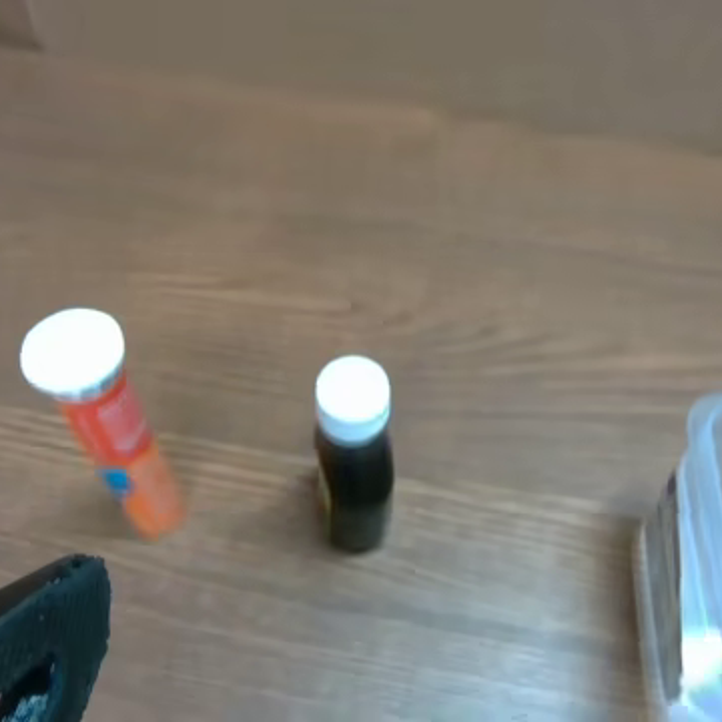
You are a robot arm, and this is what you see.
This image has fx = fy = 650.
Prompt: The orange bottle at (75, 343) right of the gripper?
Response: Nope

Prompt: What is the remaining forward travel for the fingers to reach the black bottle at (355, 452) in inches? No need to be exact. Answer in a sentence.
Response: Only counting the approach direction, the black bottle at (355, 452) is forward of the fingertip plane by 6 in.

Prompt: In image terms, is the black bottle at (355, 452) left of the end effector?
Response: Yep

